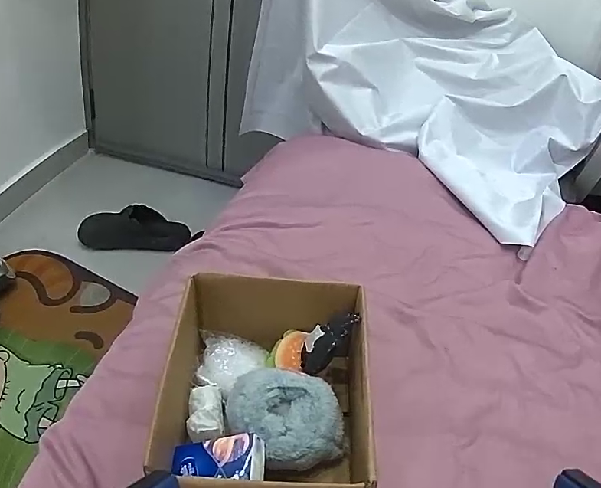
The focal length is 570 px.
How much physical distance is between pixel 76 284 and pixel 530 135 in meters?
1.035

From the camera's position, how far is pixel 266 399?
1.393 feet

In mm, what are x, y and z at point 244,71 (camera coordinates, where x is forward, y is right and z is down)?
(1491, -157, -468)

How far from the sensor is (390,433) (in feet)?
1.589

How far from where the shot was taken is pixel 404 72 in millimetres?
976

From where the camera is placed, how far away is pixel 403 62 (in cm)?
97.8

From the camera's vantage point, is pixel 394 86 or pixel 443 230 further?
pixel 394 86

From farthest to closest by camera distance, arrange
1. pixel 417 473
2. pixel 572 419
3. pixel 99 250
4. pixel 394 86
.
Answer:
pixel 99 250
pixel 394 86
pixel 572 419
pixel 417 473

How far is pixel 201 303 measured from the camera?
1.685ft

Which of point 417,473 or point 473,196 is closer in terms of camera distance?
point 417,473

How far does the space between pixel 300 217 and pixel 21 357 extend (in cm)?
74.6

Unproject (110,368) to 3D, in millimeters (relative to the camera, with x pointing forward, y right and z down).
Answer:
(516, -184, 113)

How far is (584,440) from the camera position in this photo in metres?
0.468

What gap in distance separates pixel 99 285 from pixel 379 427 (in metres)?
0.976

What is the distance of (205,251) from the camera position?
66.7 centimetres

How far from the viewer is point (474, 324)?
1.955 ft

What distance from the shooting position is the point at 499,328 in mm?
593

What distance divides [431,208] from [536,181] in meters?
0.234

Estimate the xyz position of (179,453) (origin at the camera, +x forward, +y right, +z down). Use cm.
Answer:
(41.3, -9.7, 15.8)

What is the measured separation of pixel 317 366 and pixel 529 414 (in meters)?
0.217

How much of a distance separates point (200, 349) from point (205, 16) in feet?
3.857

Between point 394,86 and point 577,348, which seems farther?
point 394,86

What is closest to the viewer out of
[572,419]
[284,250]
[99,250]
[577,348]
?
[572,419]
